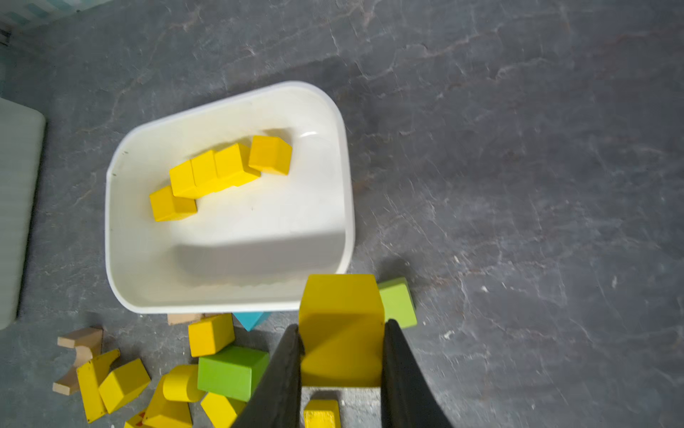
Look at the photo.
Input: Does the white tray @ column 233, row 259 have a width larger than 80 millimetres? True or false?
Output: True
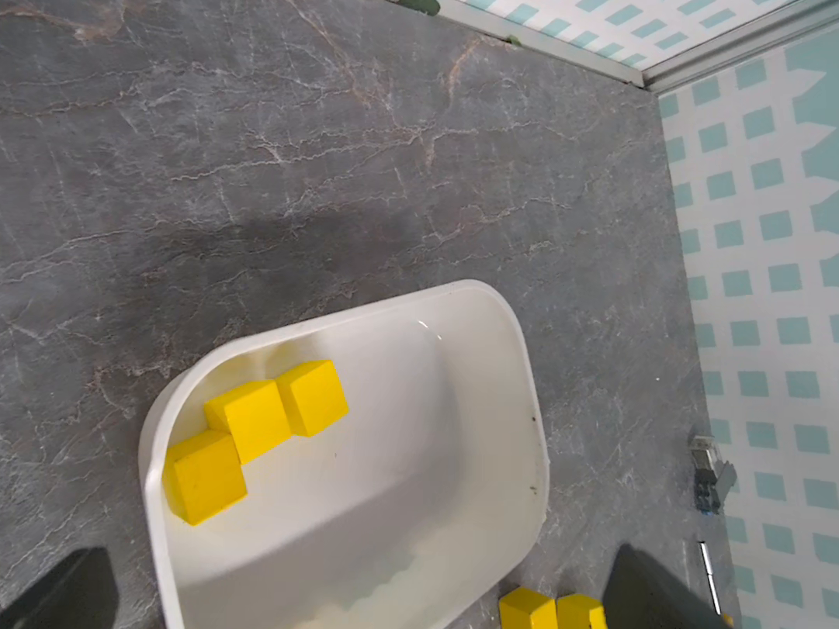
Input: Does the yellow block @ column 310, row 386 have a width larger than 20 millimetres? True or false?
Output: True
